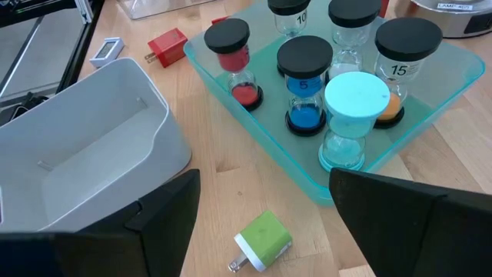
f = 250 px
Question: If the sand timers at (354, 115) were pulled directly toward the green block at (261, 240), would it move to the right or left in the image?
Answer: left

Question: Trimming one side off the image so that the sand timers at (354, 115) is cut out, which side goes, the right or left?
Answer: right

